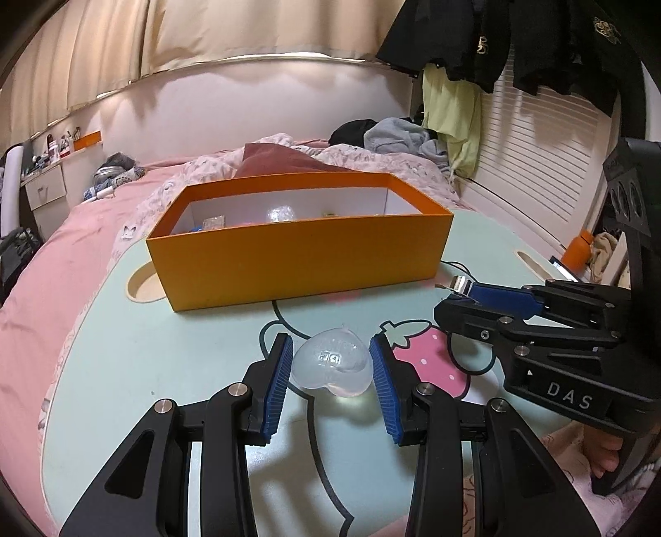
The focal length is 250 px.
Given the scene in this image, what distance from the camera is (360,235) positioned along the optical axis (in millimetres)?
180

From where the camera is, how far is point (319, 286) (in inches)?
7.92

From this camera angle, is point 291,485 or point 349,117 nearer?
point 291,485

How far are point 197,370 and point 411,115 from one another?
158.7 centimetres

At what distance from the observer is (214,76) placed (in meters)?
0.896

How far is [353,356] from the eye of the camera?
0.116m

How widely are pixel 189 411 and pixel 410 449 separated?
0.110m

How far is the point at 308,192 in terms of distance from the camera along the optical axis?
272 mm

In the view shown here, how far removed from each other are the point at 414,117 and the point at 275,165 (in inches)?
45.97

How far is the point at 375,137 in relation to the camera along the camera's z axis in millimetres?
1093

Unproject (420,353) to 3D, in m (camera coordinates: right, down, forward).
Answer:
(0.064, 0.053, 0.163)

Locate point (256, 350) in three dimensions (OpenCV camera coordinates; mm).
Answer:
(-48, 49, 160)

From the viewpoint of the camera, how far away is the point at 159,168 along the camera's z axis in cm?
107.1

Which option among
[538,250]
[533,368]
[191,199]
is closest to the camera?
[533,368]

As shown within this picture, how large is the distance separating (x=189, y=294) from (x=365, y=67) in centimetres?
146.3

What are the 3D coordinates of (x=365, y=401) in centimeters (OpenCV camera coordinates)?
(2.1, 7.2, 13.4)

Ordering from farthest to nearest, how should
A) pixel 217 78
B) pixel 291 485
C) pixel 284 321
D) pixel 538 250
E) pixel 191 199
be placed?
pixel 217 78 > pixel 538 250 > pixel 191 199 > pixel 284 321 > pixel 291 485

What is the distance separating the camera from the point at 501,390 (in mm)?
133

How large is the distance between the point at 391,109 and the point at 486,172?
0.728 meters

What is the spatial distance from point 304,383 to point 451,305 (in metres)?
0.091

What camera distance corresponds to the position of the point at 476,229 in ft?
1.112

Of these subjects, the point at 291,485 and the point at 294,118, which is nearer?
the point at 291,485

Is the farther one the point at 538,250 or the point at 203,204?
the point at 538,250
